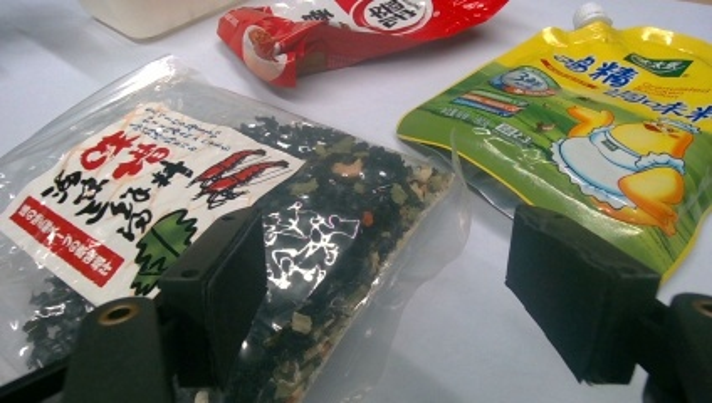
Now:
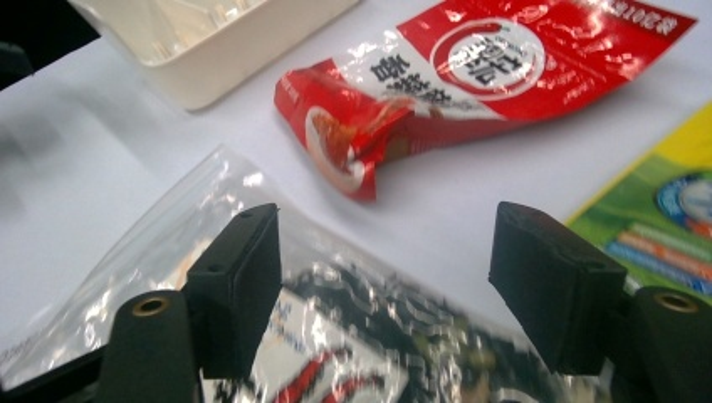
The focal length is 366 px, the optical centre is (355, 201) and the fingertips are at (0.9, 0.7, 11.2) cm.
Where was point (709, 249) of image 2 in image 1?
[513, 98]
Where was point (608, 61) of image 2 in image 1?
[470, 9]
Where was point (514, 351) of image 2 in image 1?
[384, 151]
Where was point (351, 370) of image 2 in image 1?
[264, 160]
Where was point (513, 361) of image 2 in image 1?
[381, 155]
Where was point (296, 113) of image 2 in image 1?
[235, 34]
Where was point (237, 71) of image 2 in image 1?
[185, 11]
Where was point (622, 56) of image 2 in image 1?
[479, 6]
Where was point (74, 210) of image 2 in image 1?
[10, 105]
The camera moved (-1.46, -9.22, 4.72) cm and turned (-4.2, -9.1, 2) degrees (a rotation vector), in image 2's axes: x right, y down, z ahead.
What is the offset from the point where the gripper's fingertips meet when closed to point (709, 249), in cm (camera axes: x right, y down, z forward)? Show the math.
Match in image 1: (513, 98)
Lens distortion: small
With the camera's turn undone = (513, 98) rotated by (4.2, 9.1, -2) degrees = (588, 50)
Shift in y = 50 - 249 = -199 px
Pixels from centre = 50 - 201 = -151 px
Depth = (focal length * move down - pixels from centre * move ahead) / shift = (366 * (-9.22) - (-151) * 4.72) / (-199) = (-3374.52 - (-712.72)) / (-199) = -2661.8 / (-199) = 13.4 cm
Right of the camera = (x - centre x) * depth / focal length = (709 - 355) * 13.4 / 366 = 13.0 cm
Down from the camera = (y - centre y) * depth / focal length = (249 - 201) * 13.4 / 366 = 1.8 cm
Offset = (right, down, depth) - fingertips = (13.0, 1.8, 13.4) - (0.9, 0.7, 11.2) = (12.1, 1.1, 2.2) cm
If I closed now, would that point be between the fingertips? no
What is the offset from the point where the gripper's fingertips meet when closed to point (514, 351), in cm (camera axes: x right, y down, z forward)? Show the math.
Match in image 1: (384, 151)
Lens distortion: small
With the camera's turn undone = (384, 151) rotated by (4.2, 9.1, -2) degrees = (442, 120)
Shift in y = 120 - 351 = -231 px
Pixels from centre = 120 - 201 = -81 px
Depth = (focal length * move down - pixels from centre * move ahead) / shift = (366 * (-9.22) - (-81) * 4.72) / (-231) = (-3374.52 - (-382.32)) / (-231) = -2992.2 / (-231) = 13.0 cm
Right of the camera = (x - centre x) * depth / focal length = (514 - 355) * 13.0 / 366 = 5.6 cm
Down from the camera = (y - centre y) * depth / focal length = (351 - 201) * 13.0 / 366 = 5.3 cm
Offset = (right, down, depth) - fingertips = (5.6, 5.3, 13.0) - (0.9, 0.7, 11.2) = (4.7, 4.6, 1.8) cm
If I closed now, would that point be between the fingertips? no
